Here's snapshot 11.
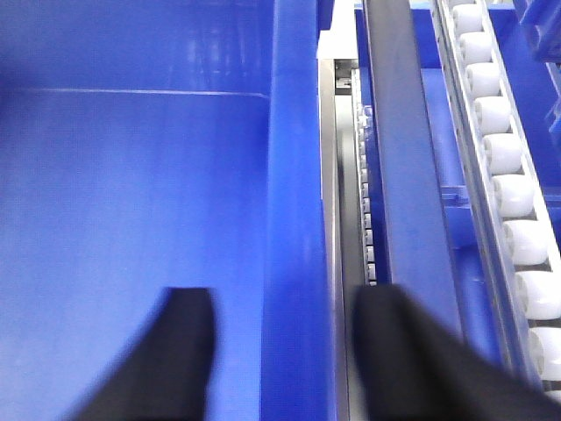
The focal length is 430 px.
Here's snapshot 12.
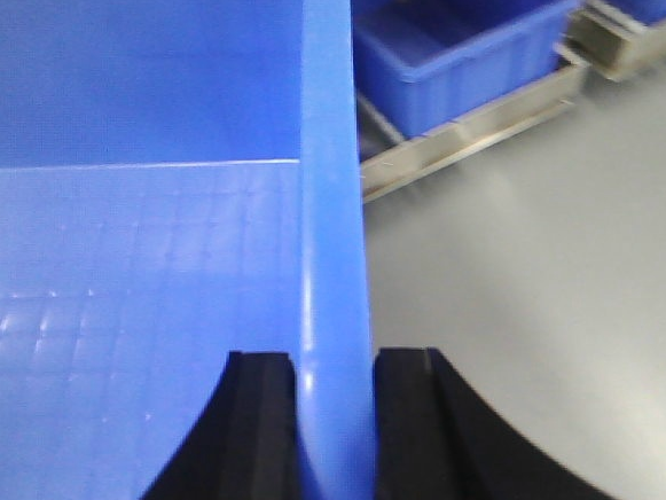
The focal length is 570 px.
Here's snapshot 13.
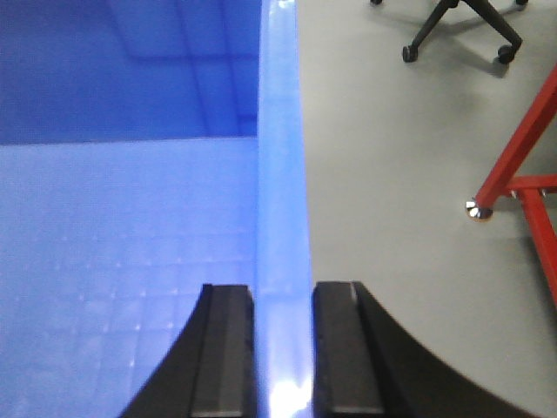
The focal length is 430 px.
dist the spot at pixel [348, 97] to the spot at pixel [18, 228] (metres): 1.589
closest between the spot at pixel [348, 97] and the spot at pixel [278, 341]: spot at pixel [278, 341]
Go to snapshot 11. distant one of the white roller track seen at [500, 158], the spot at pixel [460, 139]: spot at pixel [460, 139]
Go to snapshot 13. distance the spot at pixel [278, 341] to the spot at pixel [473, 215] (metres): 1.414
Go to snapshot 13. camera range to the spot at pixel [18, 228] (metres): 0.320
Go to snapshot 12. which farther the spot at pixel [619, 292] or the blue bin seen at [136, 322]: spot at pixel [619, 292]
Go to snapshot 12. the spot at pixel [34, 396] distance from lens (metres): 0.293
